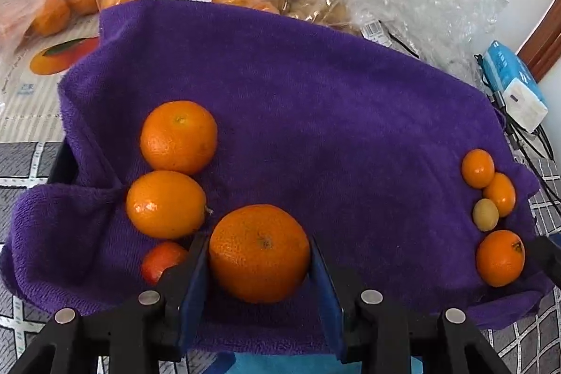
> Do you know how wide the large orange @ <260, 255> is? Answer in a sentence.
To grasp the large orange @ <260, 255>, the gripper must open about 38 millimeters.
> What's the camera depth reading for the smaller orange @ <476, 168>? Answer in a sentence.
The camera is separated from the smaller orange @ <476, 168> by 182 millimeters.
> Which is farther from the spot the photo was taken from, the large orange @ <260, 255> or the purple towel @ <338, 130>? Answer in a sentence.
Out of the large orange @ <260, 255> and the purple towel @ <338, 130>, the one further from the camera is the purple towel.
